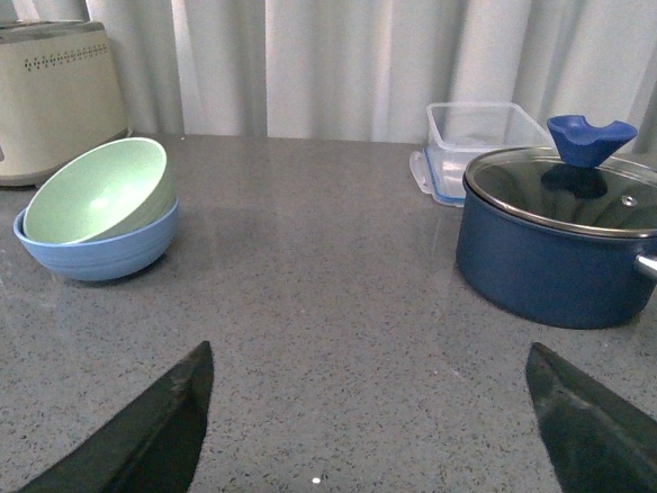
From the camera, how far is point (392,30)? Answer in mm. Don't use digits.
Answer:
Six hundred fifty-nine millimetres.
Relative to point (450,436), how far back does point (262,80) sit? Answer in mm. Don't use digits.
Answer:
Four hundred seventy-eight millimetres.
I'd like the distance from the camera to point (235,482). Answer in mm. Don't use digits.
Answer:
Two hundred thirty-four millimetres.
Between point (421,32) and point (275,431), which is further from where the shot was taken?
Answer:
Point (421,32).
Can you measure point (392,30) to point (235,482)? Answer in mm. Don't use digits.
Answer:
Six hundred twenty-nine millimetres.
